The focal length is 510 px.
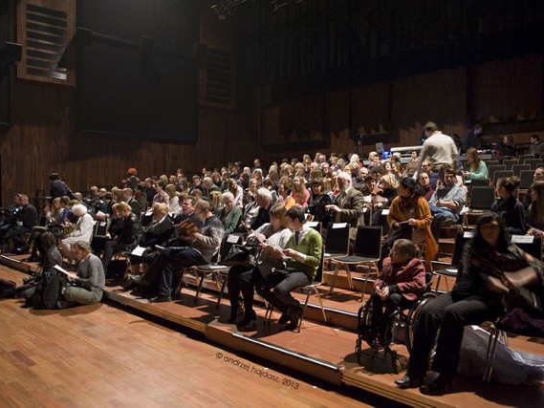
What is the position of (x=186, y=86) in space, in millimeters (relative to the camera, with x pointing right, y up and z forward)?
(-2399, 3319, 14366)

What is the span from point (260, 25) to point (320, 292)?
449 inches

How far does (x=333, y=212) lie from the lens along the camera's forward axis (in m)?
5.75

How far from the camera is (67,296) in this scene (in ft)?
18.5

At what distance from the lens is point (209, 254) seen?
5400mm

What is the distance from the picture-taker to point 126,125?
517 inches

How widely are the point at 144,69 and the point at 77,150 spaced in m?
2.73

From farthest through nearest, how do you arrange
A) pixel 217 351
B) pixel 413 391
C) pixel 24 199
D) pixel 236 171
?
pixel 236 171
pixel 24 199
pixel 217 351
pixel 413 391

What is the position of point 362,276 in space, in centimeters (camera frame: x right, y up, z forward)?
(96, -77, 533)

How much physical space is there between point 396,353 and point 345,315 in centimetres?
102

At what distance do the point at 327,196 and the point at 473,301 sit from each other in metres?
3.04

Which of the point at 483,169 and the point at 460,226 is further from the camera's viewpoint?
the point at 483,169

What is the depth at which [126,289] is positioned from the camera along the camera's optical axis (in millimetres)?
6066

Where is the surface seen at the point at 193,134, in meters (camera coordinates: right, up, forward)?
(-2.26, 2.01, 14.67)

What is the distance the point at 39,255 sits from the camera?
9006mm

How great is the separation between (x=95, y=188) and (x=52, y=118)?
2.40 m

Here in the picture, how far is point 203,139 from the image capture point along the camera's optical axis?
49.5 ft

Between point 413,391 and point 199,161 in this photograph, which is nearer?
point 413,391

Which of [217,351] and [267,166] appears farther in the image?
[267,166]

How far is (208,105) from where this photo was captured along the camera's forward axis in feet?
49.6

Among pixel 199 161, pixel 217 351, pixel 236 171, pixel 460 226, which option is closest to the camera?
pixel 217 351

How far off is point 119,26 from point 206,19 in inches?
114

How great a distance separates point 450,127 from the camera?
459 inches
